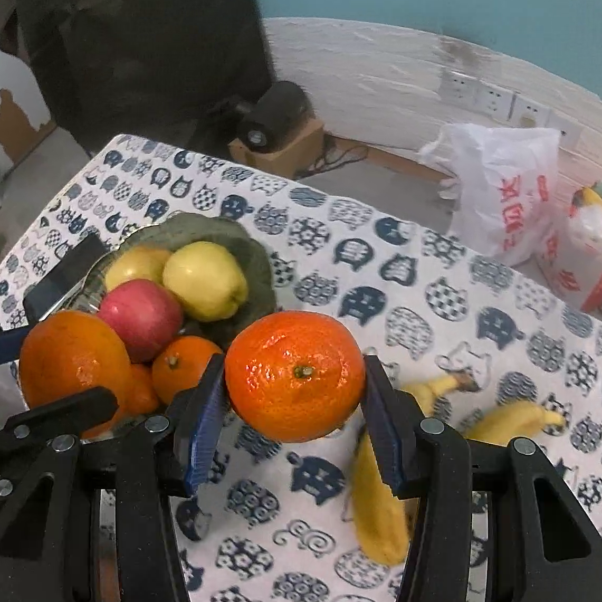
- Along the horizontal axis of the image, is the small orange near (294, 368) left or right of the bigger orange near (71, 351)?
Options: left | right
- right
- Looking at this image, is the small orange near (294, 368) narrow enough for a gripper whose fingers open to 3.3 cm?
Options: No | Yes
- No
